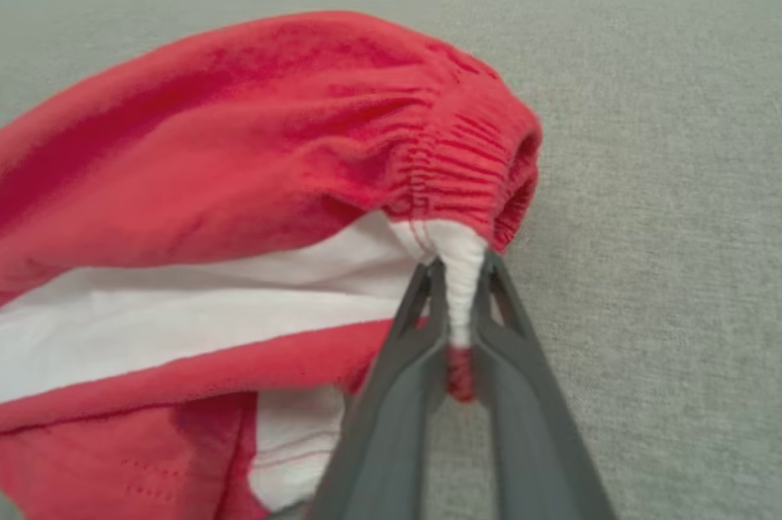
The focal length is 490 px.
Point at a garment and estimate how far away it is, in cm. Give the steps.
Pixel: (108, 277)
Endpoints: (95, 76), (269, 510)
Span in pixels = √((269 − 95)² + (510 − 76)²) = 468 px
Real span ≈ 13.2 cm
Distance = focal length × real span ÷ span in pixels = 490 × 13.2 ÷ 468 = 13.8 cm
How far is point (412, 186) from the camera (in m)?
0.11
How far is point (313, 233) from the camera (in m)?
0.12
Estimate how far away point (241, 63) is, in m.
0.14
